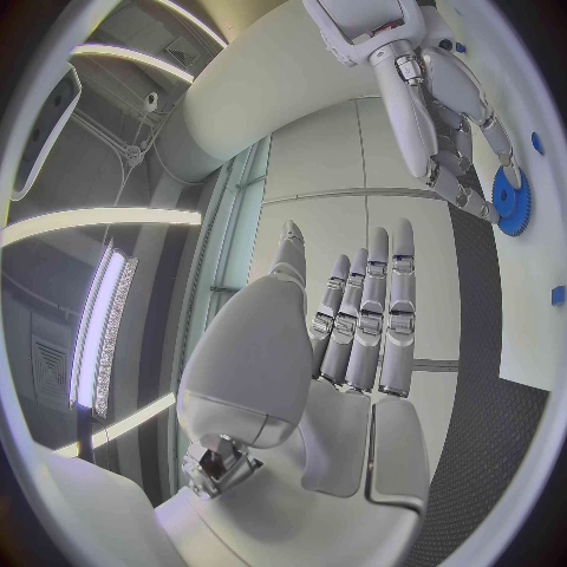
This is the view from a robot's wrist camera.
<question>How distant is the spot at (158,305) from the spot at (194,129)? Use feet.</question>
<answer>Approx. 5.2 feet</answer>
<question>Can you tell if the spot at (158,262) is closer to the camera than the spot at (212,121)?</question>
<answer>No</answer>
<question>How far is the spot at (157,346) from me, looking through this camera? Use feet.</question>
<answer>Approx. 5.0 feet</answer>
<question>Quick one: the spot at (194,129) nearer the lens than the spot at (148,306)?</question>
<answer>Yes</answer>
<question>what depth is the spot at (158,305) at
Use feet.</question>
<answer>Approx. 5.1 feet</answer>
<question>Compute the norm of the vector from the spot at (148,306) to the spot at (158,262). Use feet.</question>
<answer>Approx. 1.4 feet</answer>
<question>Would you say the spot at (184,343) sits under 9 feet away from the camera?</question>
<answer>Yes</answer>
